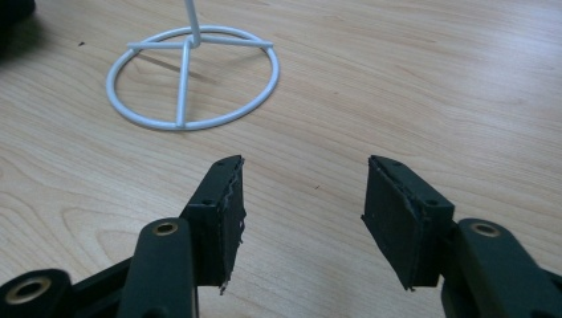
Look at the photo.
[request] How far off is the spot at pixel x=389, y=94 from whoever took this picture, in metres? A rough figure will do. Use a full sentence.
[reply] From where the picture was taken, the spot at pixel x=389, y=94 is about 0.22 m away.
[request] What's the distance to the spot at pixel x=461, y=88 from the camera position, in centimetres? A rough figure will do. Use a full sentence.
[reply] In camera coordinates, the spot at pixel x=461, y=88 has a depth of 23 cm.
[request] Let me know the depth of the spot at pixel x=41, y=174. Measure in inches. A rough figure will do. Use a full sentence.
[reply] The camera sees the spot at pixel x=41, y=174 at a depth of 7 in.
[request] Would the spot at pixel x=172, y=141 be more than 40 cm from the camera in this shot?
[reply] No
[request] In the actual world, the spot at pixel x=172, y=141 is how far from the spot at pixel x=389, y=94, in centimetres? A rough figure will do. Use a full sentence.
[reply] The actual distance between the spot at pixel x=172, y=141 and the spot at pixel x=389, y=94 is close to 16 cm.
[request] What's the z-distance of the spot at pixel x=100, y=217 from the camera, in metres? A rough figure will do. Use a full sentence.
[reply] Relative to the camera, the spot at pixel x=100, y=217 sits at a depth of 0.15 m.
